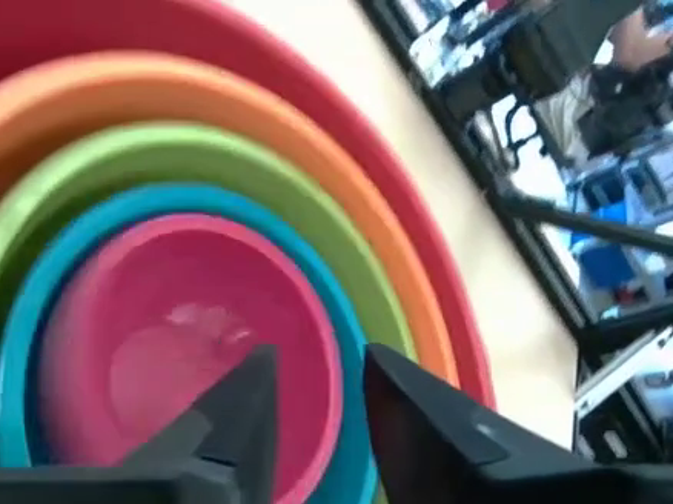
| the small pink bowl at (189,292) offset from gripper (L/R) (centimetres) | 4.8 to the left |
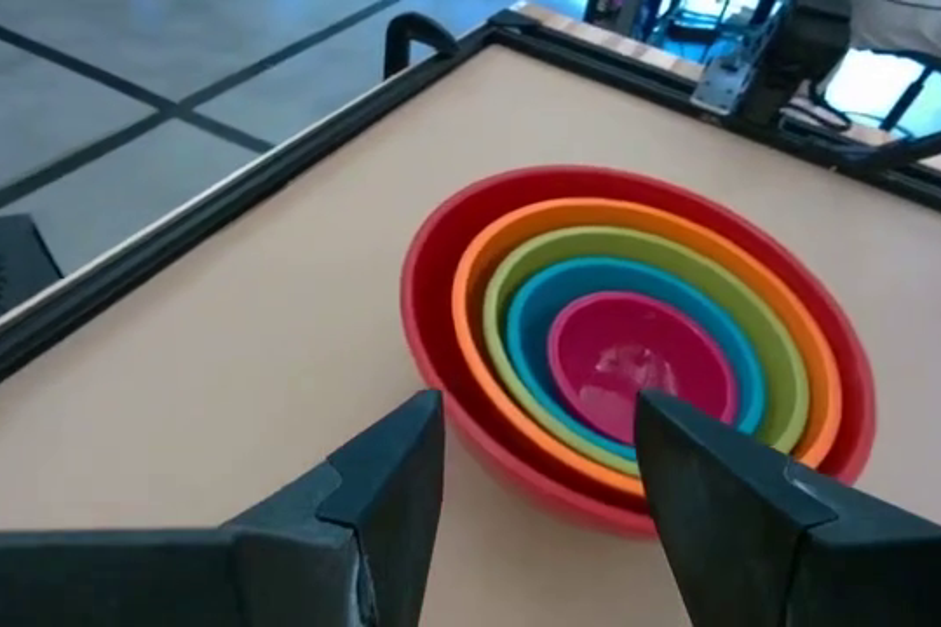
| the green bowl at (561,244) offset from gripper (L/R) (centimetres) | 3.9 to the right |
